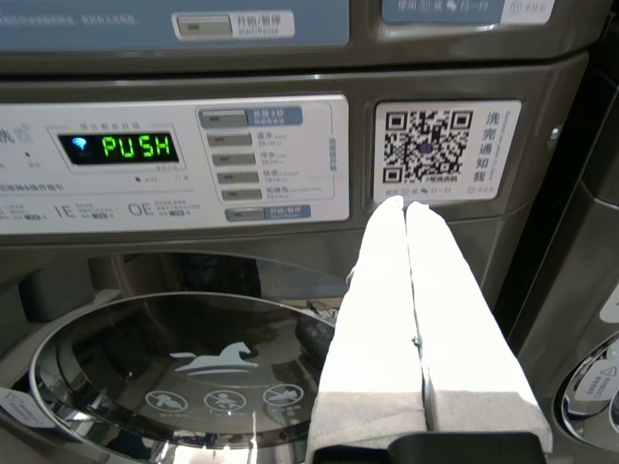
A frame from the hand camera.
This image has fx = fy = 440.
<question>How wide is the QR sticker where the fingers would close on it?
A. 0.100 m
B. 0.153 m
C. 0.234 m
D. 0.358 m</question>
<answer>A</answer>
